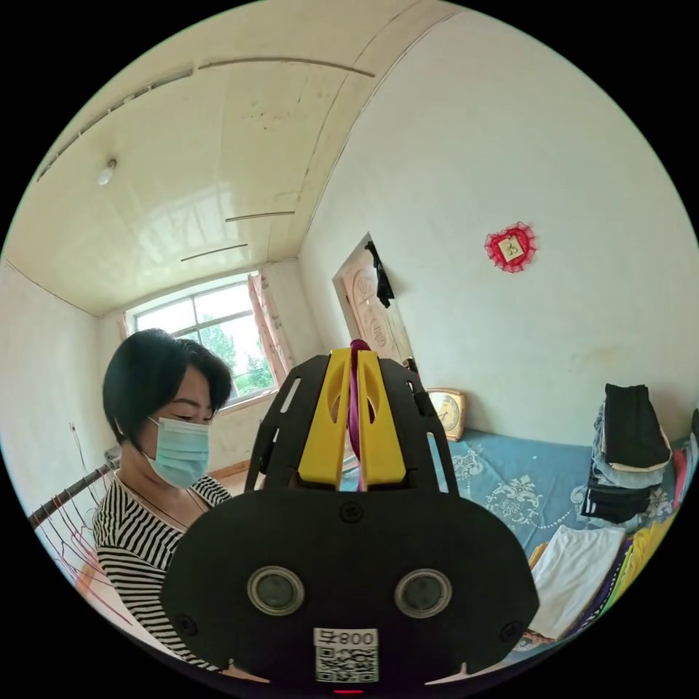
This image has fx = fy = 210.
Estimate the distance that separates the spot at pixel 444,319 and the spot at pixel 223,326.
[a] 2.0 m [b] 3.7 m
b
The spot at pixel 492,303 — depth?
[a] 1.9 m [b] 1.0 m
b
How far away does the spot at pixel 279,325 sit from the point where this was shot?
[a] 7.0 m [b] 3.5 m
b
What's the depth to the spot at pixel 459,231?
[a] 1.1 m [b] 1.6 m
a
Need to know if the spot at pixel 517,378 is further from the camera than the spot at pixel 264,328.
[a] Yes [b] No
b
